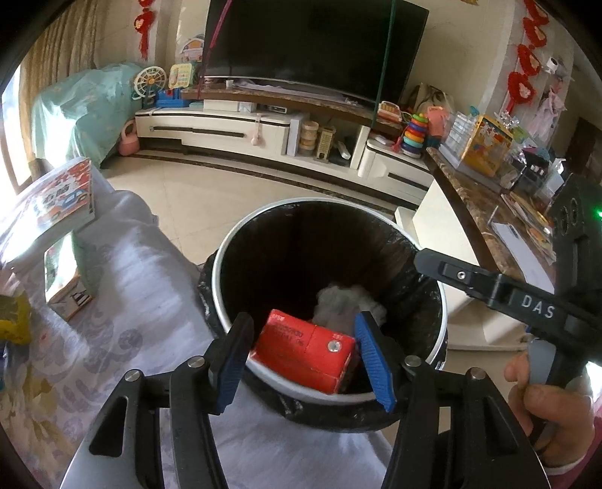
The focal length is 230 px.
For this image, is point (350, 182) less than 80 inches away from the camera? Yes
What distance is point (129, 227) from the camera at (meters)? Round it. 0.19
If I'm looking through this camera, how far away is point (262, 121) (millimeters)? 990
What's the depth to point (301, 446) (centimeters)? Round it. 11
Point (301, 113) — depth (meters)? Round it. 1.04
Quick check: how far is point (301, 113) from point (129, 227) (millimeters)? 1140
